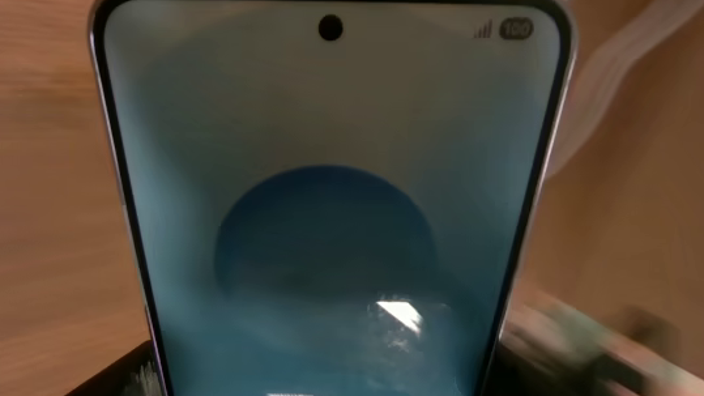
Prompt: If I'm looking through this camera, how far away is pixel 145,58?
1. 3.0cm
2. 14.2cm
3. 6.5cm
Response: 3

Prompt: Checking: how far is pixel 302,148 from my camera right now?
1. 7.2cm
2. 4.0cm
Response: 1

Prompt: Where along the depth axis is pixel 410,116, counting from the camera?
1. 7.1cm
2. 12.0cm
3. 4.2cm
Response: 1

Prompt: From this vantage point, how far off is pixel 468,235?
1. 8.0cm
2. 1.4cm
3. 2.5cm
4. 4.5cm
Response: 1

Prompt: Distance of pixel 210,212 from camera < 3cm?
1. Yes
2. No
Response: 2

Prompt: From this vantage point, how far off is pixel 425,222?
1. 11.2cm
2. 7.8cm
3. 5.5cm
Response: 2

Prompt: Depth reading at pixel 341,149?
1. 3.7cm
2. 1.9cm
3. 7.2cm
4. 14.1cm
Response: 3

